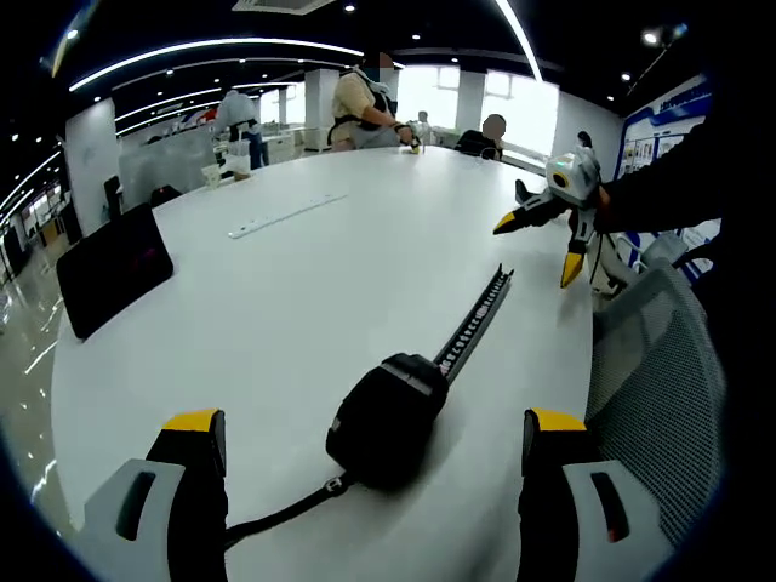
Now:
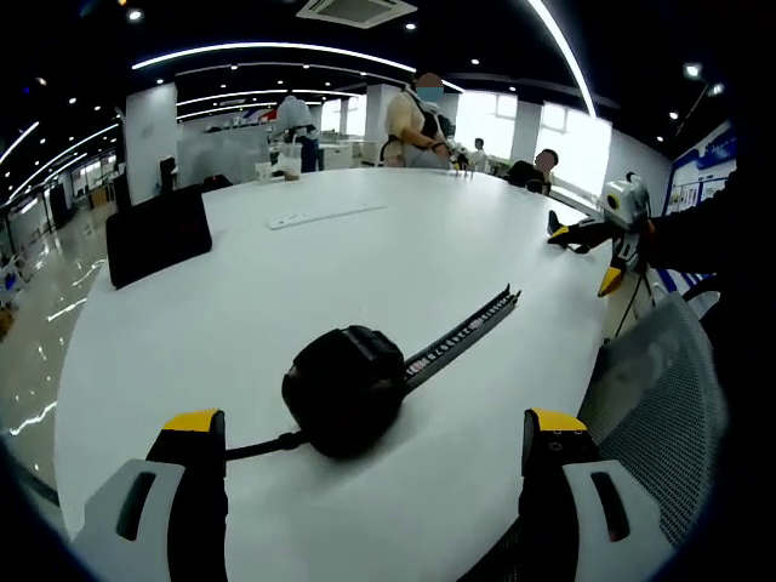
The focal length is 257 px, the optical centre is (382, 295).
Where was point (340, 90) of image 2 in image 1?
[277, 80]
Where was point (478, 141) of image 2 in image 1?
[421, 114]
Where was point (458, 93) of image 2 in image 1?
[399, 70]
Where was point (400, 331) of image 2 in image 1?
[409, 335]
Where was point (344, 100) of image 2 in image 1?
[282, 89]
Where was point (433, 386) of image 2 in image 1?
[459, 389]
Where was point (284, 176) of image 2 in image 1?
[233, 176]
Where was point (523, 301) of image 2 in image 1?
[516, 280]
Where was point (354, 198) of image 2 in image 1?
[313, 189]
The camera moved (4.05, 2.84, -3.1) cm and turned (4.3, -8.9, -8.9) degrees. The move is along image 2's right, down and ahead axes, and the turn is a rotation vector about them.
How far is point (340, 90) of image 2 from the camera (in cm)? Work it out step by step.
In image 1: (277, 80)
Lens distortion: too large to triangulate
Estimated depth ≈ 517.1 cm
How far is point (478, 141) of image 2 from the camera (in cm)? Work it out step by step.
In image 1: (421, 114)
Lens distortion: too large to triangulate
Estimated depth ≈ 440.7 cm
